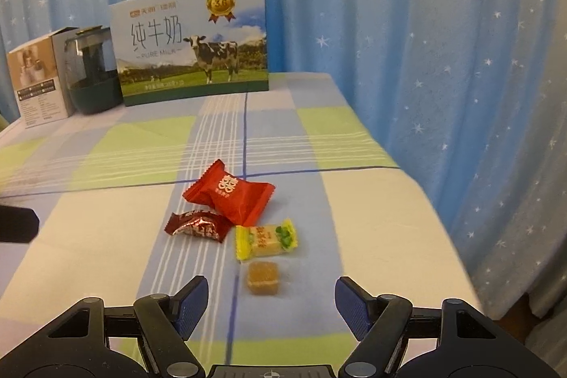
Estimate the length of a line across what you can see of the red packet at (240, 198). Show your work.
Real size ≈ 6.3 cm
Edge pixels: (199, 178), (263, 209)
Size in the image = √((263 - 199)² + (209 - 178)²) = 71 px
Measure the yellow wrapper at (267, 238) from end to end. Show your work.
Real size ≈ 4.6 cm
Edge pixels: (235, 243), (296, 235)
Size in the image = √((296 - 235)² + (243 - 235)²) = 62 px
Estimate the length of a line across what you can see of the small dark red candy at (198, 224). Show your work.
Real size ≈ 2.1 cm
Edge pixels: (197, 236), (201, 210)
Size in the image = √((201 - 197)² + (236 - 210)²) = 26 px
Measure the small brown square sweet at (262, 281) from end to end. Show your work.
Real size ≈ 2.3 cm
Edge pixels: (262, 261), (262, 294)
Size in the image = 294 - 261 = 33 px
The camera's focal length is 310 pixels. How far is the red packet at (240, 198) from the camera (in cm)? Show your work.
Distance = focal length · real size / size in the image = 310 · 6.3 / 71 = 27.5 cm
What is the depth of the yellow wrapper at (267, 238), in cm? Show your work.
Distance = focal length · real size / size in the image = 310 · 4.6 / 62 = 23.0 cm
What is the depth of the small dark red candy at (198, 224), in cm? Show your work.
Distance = focal length · real size / size in the image = 310 · 2.1 / 26 = 25.0 cm
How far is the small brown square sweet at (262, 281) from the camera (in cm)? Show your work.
Distance = focal length · real size / size in the image = 310 · 2.3 / 33 = 21.6 cm
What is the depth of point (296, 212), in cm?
26.3
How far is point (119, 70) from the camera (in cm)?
46.3
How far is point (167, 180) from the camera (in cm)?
30.9
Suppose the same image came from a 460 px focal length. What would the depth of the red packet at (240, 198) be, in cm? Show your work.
Distance = focal length · real size / size in the image = 460 · 6.3 / 71 = 40.8 cm
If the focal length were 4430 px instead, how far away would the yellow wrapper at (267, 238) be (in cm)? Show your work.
Distance = focal length · real size / size in the image = 4430 · 4.6 / 62 = 328.7 cm
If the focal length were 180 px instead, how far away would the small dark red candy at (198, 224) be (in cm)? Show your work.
Distance = focal length · real size / size in the image = 180 · 2.1 / 26 = 14.5 cm
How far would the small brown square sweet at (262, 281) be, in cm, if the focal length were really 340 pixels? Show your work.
Distance = focal length · real size / size in the image = 340 · 2.3 / 33 = 23.7 cm
